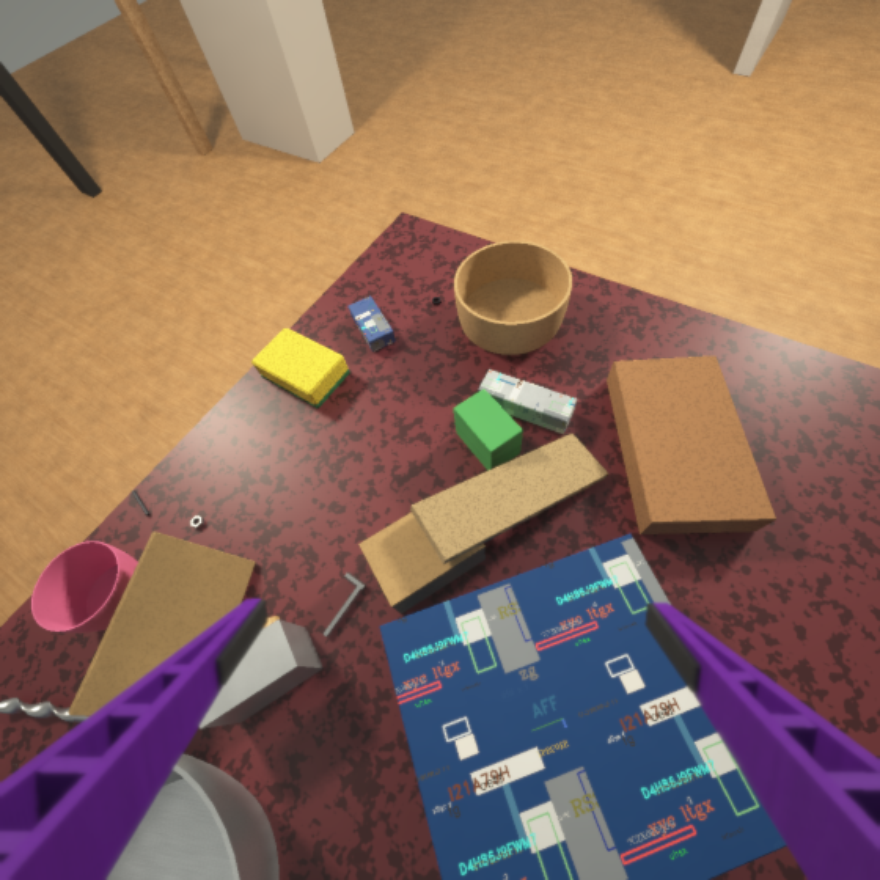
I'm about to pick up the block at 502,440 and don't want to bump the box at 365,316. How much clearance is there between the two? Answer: about 13.8 cm
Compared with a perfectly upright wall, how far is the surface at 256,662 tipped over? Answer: about 90 degrees
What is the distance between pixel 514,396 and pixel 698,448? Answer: about 16.1 cm
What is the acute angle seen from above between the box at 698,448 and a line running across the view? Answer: about 90 degrees
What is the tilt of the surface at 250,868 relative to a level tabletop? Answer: about 81 degrees
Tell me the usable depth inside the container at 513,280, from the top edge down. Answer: about 4.7 cm
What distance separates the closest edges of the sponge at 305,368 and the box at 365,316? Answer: about 3.4 cm
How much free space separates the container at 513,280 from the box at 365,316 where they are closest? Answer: about 7.3 cm
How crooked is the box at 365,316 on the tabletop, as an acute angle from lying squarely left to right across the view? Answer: about 63 degrees
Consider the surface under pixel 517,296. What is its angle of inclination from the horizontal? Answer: about 0 degrees
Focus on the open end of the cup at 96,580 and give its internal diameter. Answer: about 6.6 cm
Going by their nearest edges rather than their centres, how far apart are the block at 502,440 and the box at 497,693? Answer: about 10.3 cm
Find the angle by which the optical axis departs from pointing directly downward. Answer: about 29 degrees
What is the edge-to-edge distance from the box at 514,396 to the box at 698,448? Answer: about 3.8 cm
